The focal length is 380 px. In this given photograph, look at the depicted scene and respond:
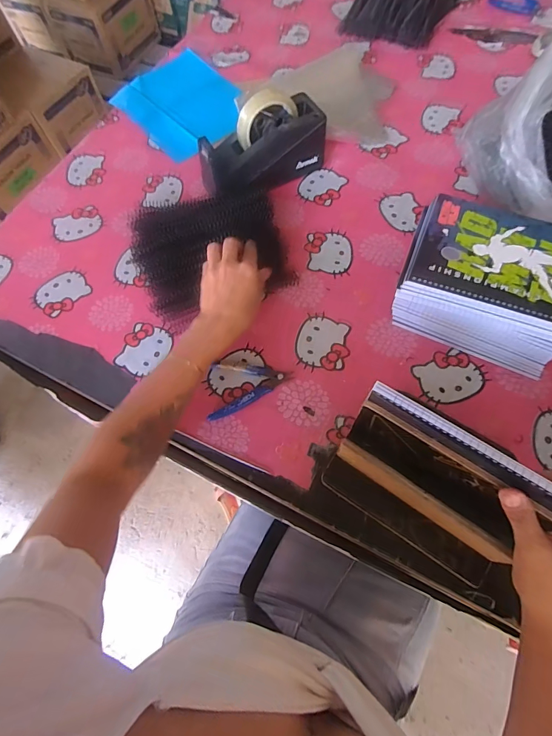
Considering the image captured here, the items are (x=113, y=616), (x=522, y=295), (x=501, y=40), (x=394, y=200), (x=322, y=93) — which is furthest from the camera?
(x=113, y=616)

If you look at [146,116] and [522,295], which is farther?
[146,116]

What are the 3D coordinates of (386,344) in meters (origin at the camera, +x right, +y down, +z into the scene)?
(0.154, -0.032, 0.531)

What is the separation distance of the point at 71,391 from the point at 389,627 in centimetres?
55.8

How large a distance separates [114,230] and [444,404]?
1.913 ft

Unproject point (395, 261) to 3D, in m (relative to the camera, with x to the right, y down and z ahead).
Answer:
(0.182, -0.161, 0.586)

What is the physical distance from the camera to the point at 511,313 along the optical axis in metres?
0.454

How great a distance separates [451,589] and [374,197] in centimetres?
57.5

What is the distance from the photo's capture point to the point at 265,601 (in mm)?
510

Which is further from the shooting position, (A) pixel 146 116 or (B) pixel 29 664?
(A) pixel 146 116

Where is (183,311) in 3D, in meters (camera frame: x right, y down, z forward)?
(-0.136, -0.084, 0.560)

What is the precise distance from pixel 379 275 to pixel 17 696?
0.569 m

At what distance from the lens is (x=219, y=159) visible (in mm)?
577

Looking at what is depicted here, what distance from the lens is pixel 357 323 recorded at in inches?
21.55

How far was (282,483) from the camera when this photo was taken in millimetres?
463

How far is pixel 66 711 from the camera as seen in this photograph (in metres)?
0.185

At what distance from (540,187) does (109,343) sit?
62.9 centimetres

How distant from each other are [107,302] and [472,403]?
1.769 ft

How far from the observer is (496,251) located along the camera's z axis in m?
0.467

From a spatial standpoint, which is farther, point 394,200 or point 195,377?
point 394,200

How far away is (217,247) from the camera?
49.9 cm

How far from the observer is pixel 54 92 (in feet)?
5.261

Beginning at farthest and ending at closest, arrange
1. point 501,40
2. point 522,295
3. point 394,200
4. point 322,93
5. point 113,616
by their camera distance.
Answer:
1. point 113,616
2. point 501,40
3. point 322,93
4. point 394,200
5. point 522,295
